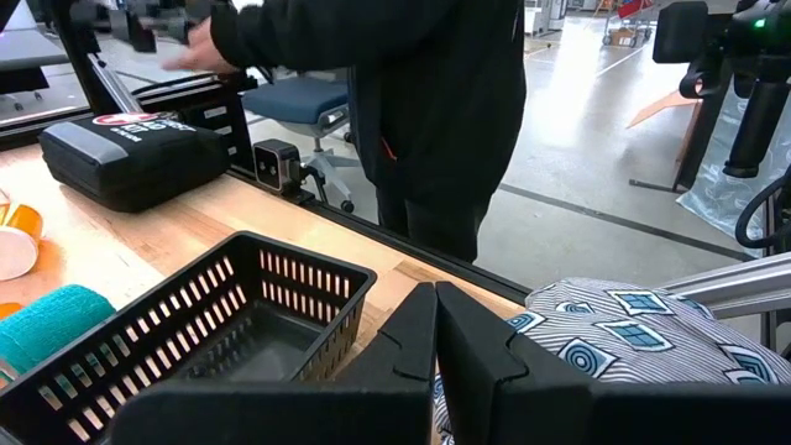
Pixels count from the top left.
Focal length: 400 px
Quick sanity check: is the black basket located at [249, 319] closer than 50 centimeters to the end effector tips? True or false?
Answer: True
where's the teal-green bandage roll from the tool tip, lateral vertical and depth
[centimetres] Use a full sentence.
Answer: For the jaws to reach the teal-green bandage roll, they need to travel 20.9 centimeters to the left, 7.4 centimeters down and 9.1 centimeters forward.
How far to the side of the end effector does the patterned cloth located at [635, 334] lie in centimetres? Use a full sentence.
Answer: To be in line with the patterned cloth, the fingertips should slide 9.5 centimeters to the right.
How far does the hand need to go straight ahead to be even with the patterned cloth in centimetres? Use a full sentence.
Answer: In the pointing direction, the distance still to close between the jaws and the patterned cloth is 5.3 centimeters.
How far is the patterned cloth displaced vertically from the end effector's aim, in the end effector frame in centimetres? Use a full sentence.
Answer: The up/down offset of the patterned cloth from the tool axis, in the gripper's own frame, is 5.0 centimeters down.
